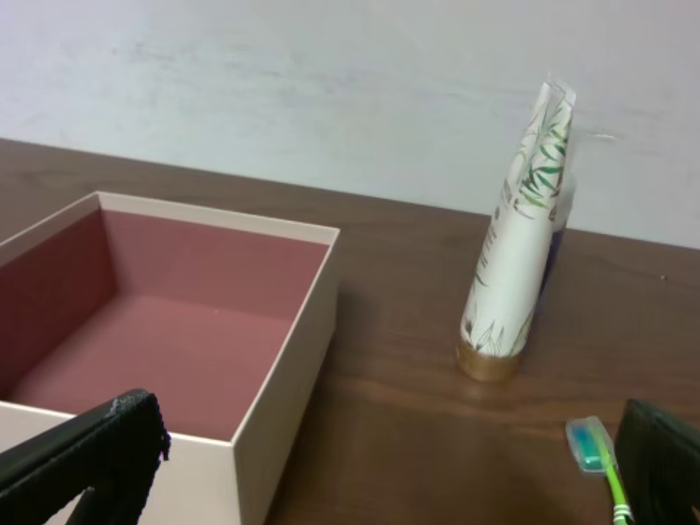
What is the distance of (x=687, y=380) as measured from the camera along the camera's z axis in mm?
354

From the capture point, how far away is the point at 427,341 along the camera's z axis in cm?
37.8

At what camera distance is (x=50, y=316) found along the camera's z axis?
1.119 feet

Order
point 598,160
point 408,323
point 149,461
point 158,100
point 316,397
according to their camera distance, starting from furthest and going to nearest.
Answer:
point 158,100, point 598,160, point 408,323, point 316,397, point 149,461

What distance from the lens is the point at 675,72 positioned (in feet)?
1.562

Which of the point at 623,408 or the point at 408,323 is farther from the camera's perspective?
the point at 408,323

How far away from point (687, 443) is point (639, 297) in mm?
453

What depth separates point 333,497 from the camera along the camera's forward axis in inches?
10.24

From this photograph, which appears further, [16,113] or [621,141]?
[16,113]

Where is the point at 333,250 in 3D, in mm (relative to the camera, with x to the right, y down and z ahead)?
(-10, -8, 319)

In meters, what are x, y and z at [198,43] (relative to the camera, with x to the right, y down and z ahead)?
(-0.183, -0.266, 0.585)

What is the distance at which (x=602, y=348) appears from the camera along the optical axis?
0.384 m

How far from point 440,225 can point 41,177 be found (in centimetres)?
48.6

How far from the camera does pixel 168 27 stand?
584 mm

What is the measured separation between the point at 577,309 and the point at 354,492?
28.2 cm

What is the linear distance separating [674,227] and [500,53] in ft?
0.991

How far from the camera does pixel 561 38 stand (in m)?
0.488

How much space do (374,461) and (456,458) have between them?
0.051 meters

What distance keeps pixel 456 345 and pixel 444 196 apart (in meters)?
0.286

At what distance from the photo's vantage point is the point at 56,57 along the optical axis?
63.9 cm

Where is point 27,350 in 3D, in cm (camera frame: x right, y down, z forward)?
(-21.2, 5.8, 32.6)

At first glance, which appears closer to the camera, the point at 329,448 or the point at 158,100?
the point at 329,448

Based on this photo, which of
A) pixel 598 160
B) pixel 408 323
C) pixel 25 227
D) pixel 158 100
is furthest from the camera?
pixel 158 100
